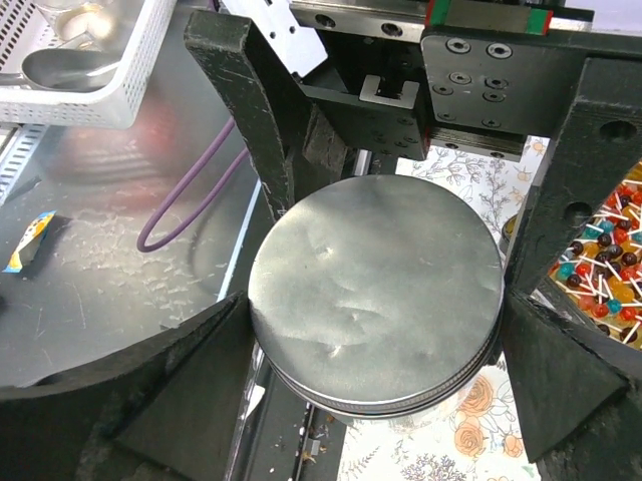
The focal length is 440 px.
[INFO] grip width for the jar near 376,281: 3.1 inches
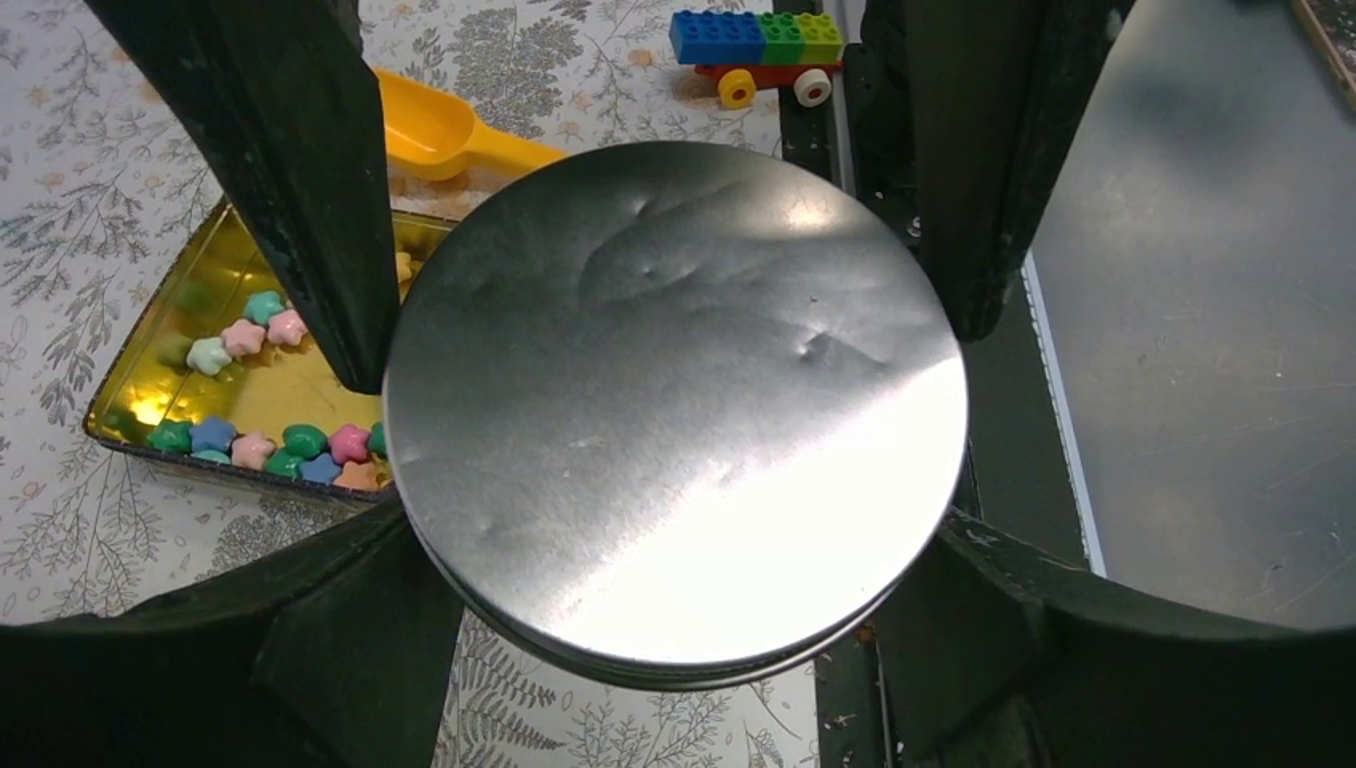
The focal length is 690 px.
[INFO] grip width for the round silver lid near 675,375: 3.1 inches
